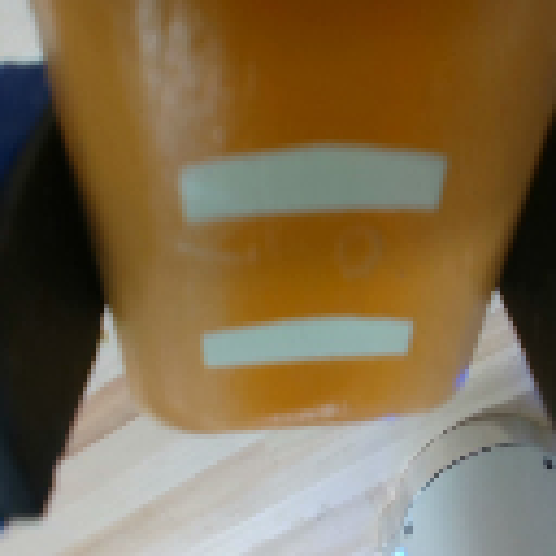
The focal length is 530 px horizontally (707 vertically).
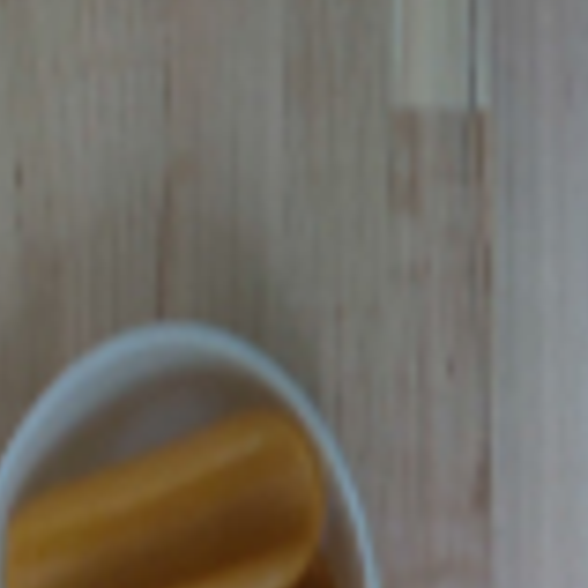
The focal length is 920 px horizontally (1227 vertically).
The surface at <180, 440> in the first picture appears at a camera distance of forty-one centimetres.
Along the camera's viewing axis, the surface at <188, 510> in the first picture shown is forty-five centimetres out.
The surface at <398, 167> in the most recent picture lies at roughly twenty-nine centimetres from the camera.
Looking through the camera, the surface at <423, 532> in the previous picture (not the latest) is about forty-three centimetres away.
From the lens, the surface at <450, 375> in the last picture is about twenty-eight centimetres away.
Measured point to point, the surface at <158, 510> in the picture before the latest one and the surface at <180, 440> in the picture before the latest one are seven centimetres apart.
